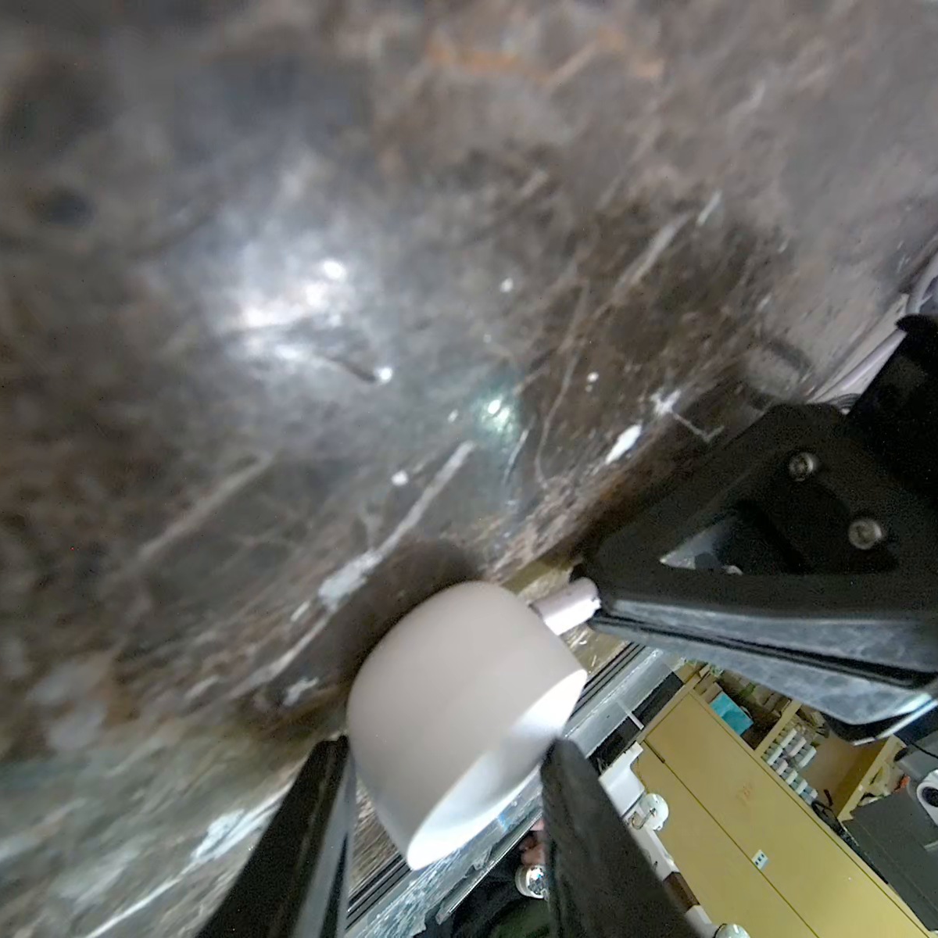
Question: fingertips to the case under 0.46 inches?
Answer: No

